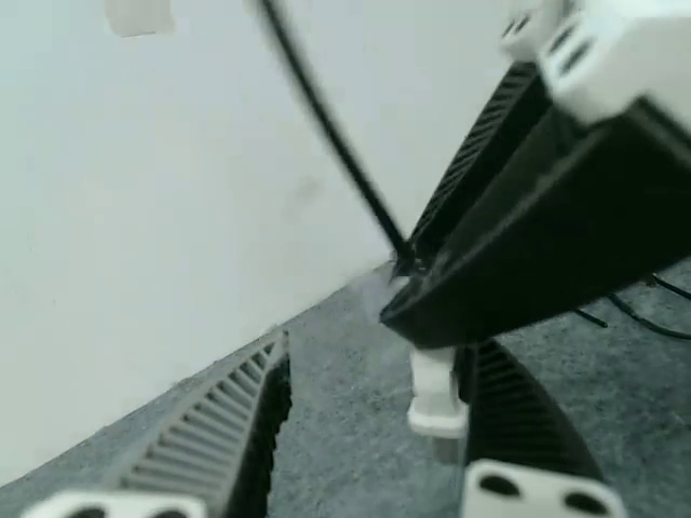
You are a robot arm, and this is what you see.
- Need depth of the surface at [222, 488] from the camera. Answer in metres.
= 0.078
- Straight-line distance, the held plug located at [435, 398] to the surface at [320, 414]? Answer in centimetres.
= 28.5
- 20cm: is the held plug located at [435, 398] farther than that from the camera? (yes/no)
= No
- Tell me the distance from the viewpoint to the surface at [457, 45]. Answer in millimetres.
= 568
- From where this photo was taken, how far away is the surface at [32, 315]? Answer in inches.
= 16.1
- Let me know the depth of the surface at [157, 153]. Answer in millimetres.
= 431
